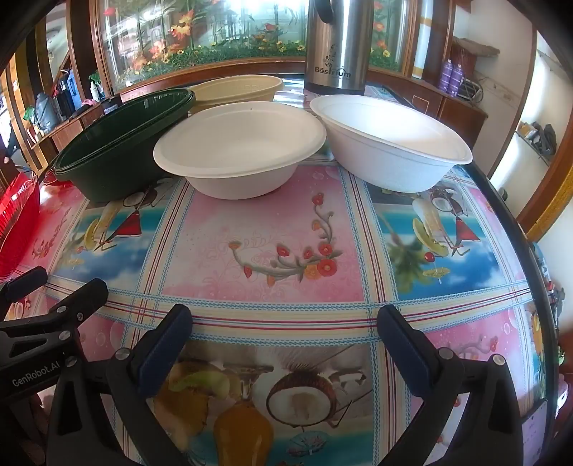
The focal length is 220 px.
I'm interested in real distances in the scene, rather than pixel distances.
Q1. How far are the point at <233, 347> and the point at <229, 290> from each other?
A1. About 33mm

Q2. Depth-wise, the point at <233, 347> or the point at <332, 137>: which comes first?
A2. The point at <233, 347>

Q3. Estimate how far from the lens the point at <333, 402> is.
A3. About 84mm

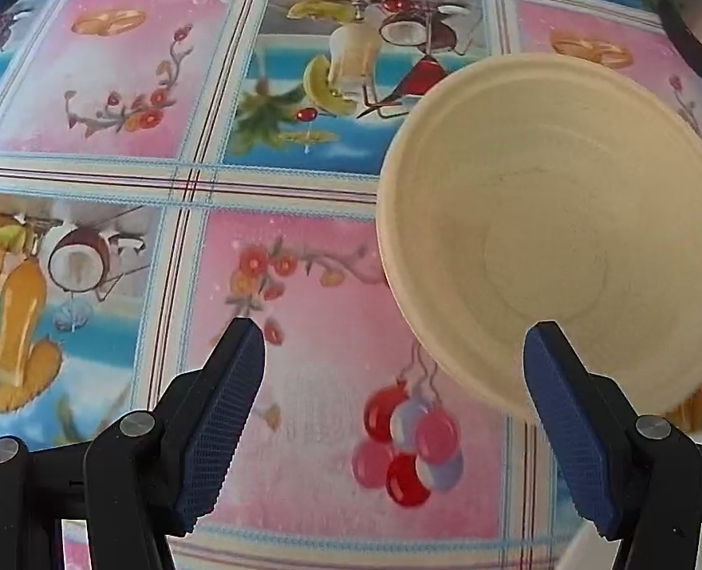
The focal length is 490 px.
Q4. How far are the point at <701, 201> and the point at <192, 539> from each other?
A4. About 237mm

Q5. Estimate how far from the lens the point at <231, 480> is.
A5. About 168mm

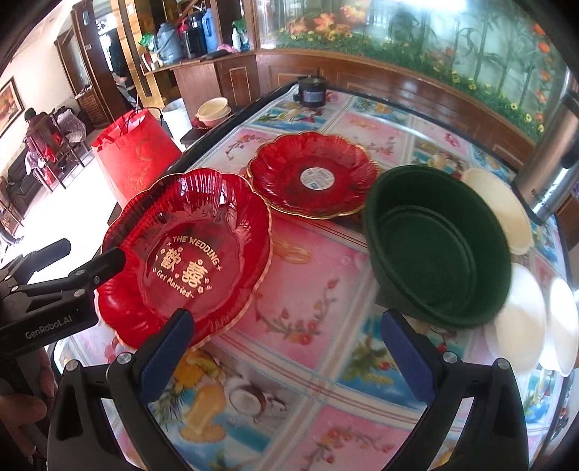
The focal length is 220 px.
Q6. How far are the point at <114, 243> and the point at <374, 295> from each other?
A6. About 307mm

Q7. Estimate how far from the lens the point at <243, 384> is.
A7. About 163mm

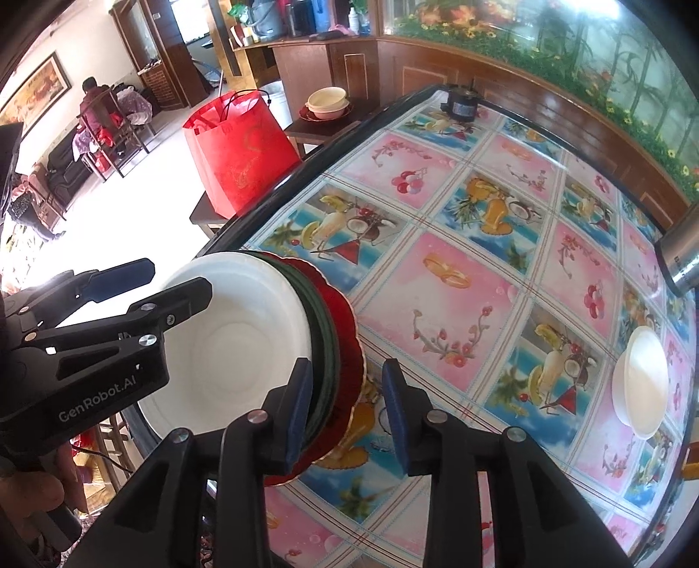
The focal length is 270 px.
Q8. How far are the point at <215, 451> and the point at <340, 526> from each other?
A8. About 184mm

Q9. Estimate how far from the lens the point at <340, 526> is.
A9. About 167mm

